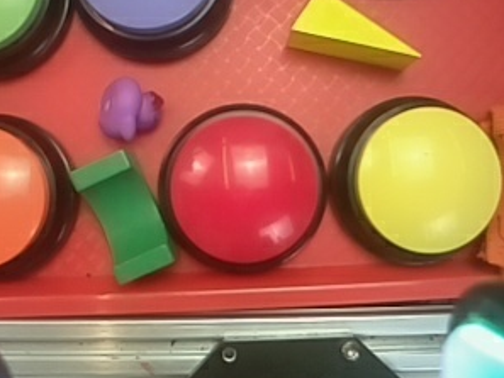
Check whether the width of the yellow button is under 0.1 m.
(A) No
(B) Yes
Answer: B
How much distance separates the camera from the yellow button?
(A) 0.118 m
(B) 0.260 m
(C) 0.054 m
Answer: B
